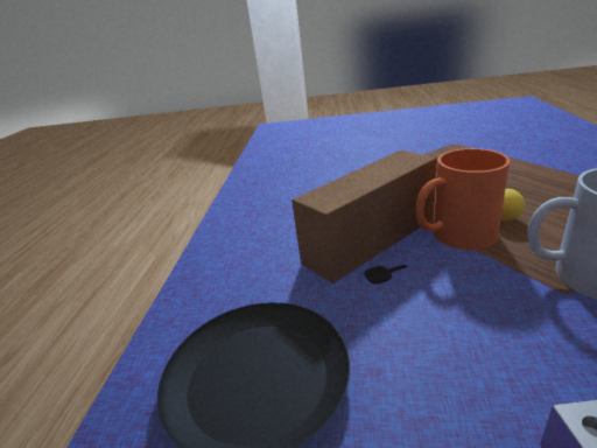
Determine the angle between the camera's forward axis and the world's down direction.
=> About 61 degrees.
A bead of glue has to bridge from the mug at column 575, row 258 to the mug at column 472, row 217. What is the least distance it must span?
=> About 5.3 cm.
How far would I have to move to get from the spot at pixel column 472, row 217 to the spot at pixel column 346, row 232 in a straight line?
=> About 15.1 cm.
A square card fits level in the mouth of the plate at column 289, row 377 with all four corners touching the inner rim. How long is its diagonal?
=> About 16.2 cm.
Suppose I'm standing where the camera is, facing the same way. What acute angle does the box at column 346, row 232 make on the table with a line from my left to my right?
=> About 39 degrees.
